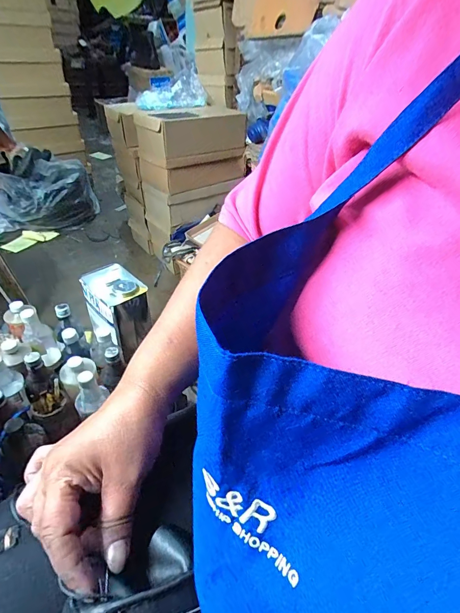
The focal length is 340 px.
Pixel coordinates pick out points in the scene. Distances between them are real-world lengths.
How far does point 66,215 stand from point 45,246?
176 millimetres

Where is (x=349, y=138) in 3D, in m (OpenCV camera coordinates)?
(0.062, -0.086, 0.176)

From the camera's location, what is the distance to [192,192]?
109.0cm

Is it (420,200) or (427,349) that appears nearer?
(427,349)

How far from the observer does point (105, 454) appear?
231mm

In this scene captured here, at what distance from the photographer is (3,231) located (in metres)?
1.367

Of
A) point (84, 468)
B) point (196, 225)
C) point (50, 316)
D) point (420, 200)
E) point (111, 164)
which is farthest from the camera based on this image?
point (111, 164)

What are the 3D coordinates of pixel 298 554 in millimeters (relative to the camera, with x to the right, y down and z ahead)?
(30, 110, 152)

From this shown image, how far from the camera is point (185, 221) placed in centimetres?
112.7

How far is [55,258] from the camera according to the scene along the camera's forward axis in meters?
1.302

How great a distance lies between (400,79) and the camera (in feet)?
0.512

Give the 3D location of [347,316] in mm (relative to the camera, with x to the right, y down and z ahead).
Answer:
(54, 5, 159)

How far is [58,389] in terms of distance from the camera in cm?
67.9

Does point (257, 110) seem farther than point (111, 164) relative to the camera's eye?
No

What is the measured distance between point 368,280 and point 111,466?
0.660ft

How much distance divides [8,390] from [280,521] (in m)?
0.740

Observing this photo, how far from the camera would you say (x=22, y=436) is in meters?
0.610

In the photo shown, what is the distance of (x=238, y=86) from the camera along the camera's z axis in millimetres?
1114

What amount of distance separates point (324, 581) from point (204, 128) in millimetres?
1108

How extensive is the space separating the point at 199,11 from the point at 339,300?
1382 millimetres

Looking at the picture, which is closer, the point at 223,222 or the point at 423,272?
the point at 423,272

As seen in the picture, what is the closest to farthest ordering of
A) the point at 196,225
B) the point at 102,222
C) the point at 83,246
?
the point at 196,225 < the point at 83,246 < the point at 102,222

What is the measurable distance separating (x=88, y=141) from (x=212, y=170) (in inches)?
48.72
